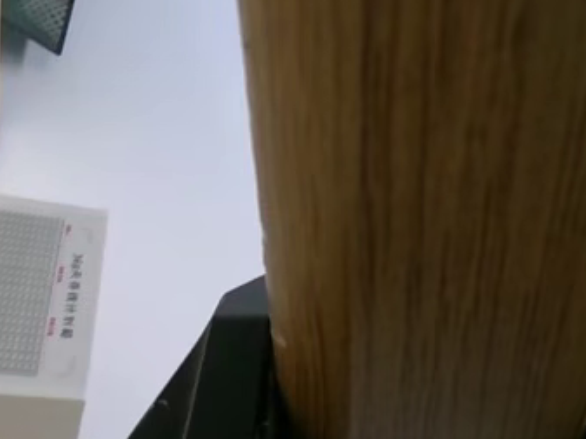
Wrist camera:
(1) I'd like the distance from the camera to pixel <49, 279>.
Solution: Maybe 48.5cm.
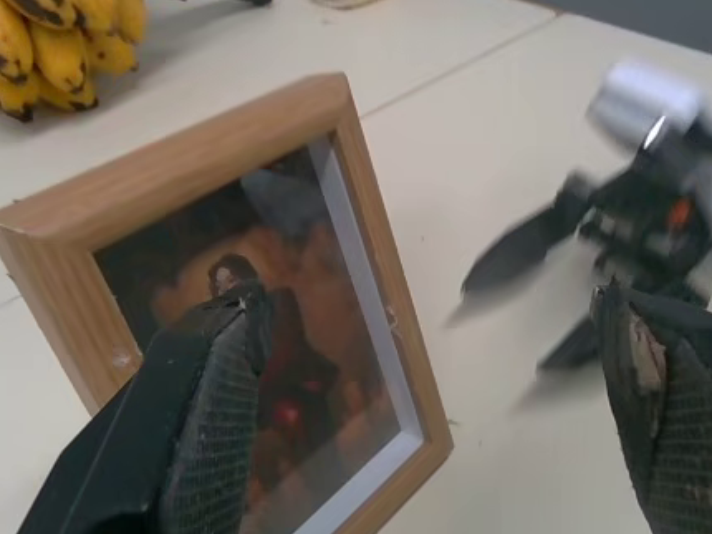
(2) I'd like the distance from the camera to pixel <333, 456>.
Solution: Maybe 23.7cm.
